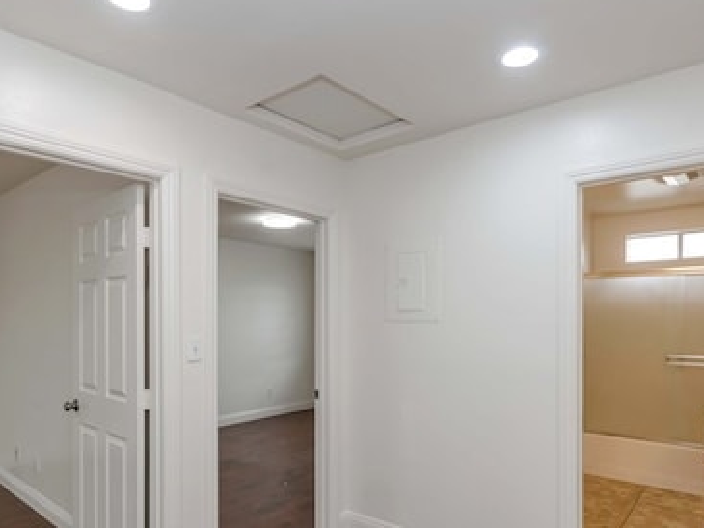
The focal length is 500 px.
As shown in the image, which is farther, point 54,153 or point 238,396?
point 238,396

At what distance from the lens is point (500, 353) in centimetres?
260

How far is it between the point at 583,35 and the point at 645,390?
3551 millimetres

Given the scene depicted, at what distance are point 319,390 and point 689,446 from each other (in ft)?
10.4

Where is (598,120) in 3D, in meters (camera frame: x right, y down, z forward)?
(1.15, -0.65, 2.42)

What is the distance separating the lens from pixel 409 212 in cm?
307

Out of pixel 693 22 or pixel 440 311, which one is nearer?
pixel 693 22

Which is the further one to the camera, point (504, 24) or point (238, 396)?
point (238, 396)

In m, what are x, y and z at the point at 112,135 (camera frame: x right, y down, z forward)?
(-1.03, -0.53, 2.23)

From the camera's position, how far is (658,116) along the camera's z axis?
7.44 ft

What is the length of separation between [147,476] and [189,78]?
186 centimetres

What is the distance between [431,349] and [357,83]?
4.86 ft

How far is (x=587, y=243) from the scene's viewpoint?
5.13 meters

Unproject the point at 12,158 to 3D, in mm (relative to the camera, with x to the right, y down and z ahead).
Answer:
(-2255, -671, 3423)

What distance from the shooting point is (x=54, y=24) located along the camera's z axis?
1.93 metres

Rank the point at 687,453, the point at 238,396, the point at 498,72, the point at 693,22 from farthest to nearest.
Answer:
the point at 238,396
the point at 687,453
the point at 498,72
the point at 693,22

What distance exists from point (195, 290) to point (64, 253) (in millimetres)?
1471

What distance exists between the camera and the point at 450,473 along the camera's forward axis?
8.99 feet

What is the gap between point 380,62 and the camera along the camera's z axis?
2.19 metres

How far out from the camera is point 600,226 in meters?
5.14

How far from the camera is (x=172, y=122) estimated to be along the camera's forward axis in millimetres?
2457

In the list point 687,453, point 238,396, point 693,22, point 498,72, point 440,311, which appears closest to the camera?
point 693,22

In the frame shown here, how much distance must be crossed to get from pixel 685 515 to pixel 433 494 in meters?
2.07
